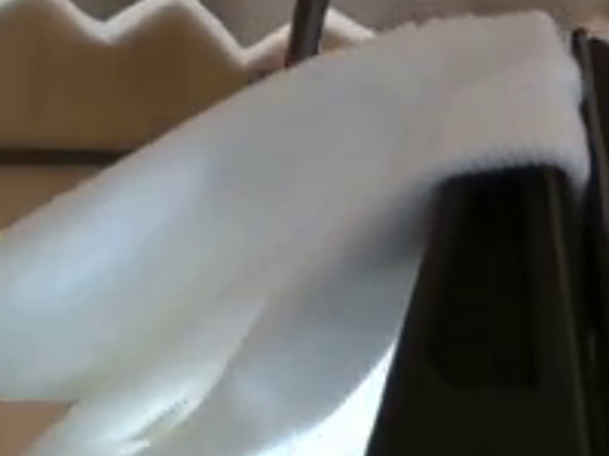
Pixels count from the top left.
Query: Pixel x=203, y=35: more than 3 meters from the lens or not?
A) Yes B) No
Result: B)
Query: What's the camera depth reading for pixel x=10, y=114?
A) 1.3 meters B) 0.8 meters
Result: A)
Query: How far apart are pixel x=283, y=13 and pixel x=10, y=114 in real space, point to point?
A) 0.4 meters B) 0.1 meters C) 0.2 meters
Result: A)
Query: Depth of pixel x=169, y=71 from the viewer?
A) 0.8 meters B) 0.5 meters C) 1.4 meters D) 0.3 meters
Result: C)
